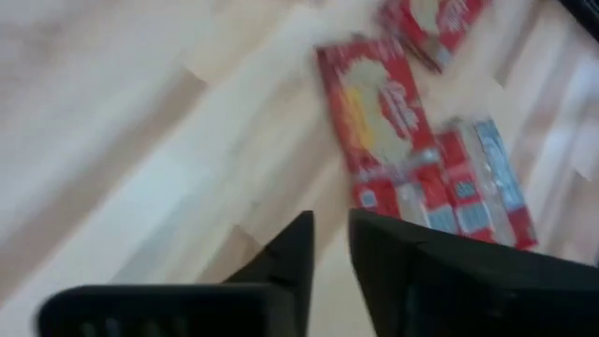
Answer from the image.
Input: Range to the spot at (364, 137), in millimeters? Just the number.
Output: 300
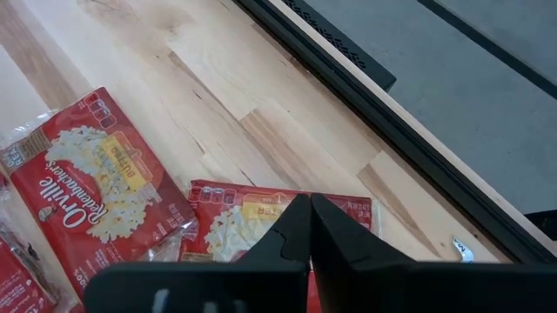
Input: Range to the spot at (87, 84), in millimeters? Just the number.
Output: 286
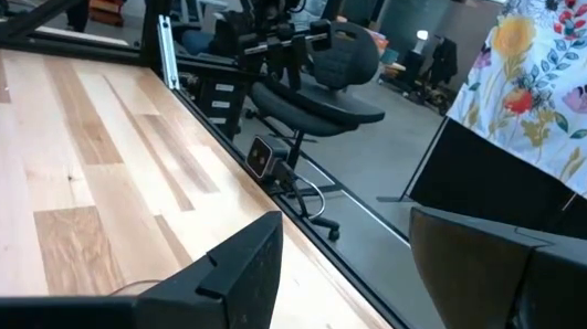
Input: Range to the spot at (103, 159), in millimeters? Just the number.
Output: 417
